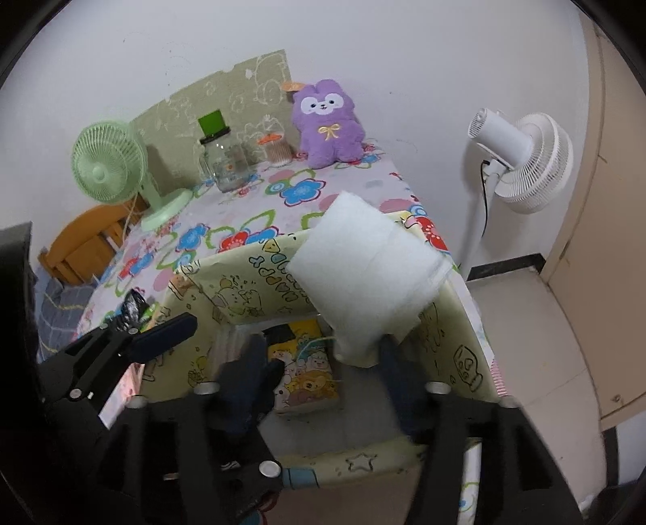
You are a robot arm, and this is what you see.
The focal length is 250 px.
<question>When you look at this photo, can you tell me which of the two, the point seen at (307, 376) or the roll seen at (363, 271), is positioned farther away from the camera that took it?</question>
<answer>The point seen at (307, 376).</answer>
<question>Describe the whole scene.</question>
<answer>A table with a colorful flowery cover stands against a pale wall, with a green fan, a glass jar with a green lid and a purple plush toy on it. In front of it is an open bin with a cartoon print, holding a white soft-looking bundle and a yellow packet, with dark gripper jaws in the foreground. A white fan stands to the right on a tiled floor, and a wooden chair is on the left.</answer>
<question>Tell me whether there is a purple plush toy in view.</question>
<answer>Yes, there is a purple plush toy in view.</answer>
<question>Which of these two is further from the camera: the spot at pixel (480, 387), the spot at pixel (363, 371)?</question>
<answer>The spot at pixel (363, 371).</answer>
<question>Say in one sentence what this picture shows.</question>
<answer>A robot gripper reaches toward a patterned open bin holding a white bundle and a colorful packet, beside a table with a flowery cover.</answer>
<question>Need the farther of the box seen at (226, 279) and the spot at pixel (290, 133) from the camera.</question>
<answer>The spot at pixel (290, 133).</answer>
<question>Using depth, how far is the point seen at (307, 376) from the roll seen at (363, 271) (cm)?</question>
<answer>9.2 cm.</answer>
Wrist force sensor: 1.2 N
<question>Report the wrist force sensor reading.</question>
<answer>The wrist force sensor reads 1.2 N.</answer>
